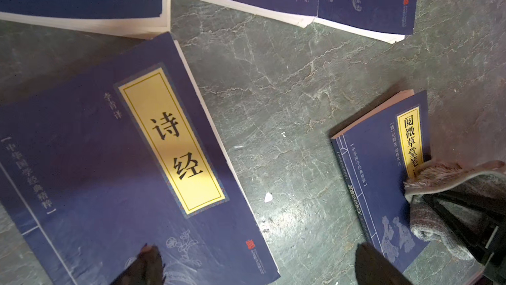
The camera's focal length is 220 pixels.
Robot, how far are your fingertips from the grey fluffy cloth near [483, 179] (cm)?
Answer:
28.9 centimetres
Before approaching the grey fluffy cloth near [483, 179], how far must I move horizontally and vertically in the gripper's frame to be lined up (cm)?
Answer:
24.7 centimetres to the right, 6.9 centimetres down
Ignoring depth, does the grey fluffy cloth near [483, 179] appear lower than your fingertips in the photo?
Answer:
No
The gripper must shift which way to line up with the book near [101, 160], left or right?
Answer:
Left
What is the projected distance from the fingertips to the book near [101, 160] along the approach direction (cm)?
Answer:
5.5 centimetres
